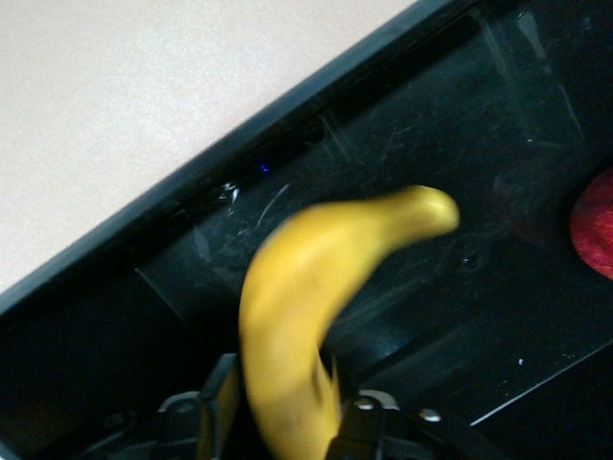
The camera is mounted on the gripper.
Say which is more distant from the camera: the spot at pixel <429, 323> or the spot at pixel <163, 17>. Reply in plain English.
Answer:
The spot at pixel <429, 323>.
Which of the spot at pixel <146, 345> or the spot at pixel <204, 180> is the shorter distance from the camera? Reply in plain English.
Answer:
The spot at pixel <204, 180> is nearer.
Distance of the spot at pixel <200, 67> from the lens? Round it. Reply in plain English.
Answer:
That's 0.17 m.
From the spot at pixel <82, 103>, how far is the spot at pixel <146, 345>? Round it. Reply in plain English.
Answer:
roughly 0.11 m
